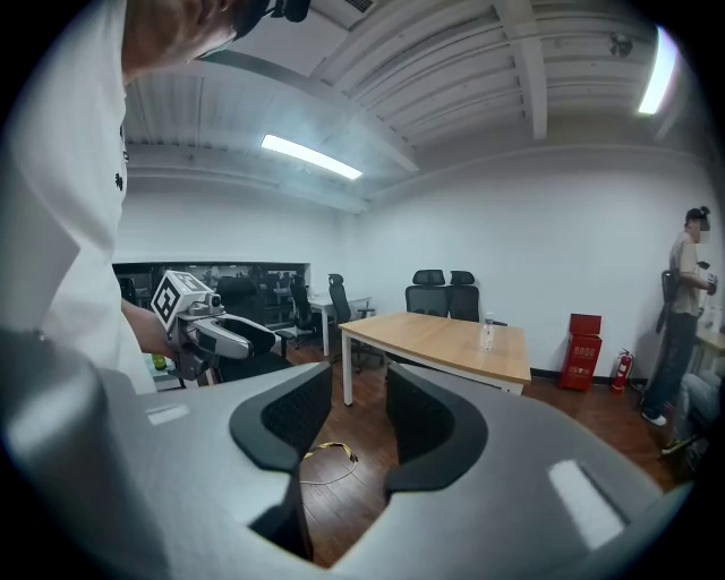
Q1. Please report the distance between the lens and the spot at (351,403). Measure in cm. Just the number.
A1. 114.1

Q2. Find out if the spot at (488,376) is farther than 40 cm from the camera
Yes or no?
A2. Yes.

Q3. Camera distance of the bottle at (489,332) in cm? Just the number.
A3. 74.7

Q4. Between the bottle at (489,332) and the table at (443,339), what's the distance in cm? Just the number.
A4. 24.6

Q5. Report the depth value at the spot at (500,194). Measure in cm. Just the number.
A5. 133.0

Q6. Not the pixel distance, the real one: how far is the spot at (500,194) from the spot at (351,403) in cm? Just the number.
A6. 233.0

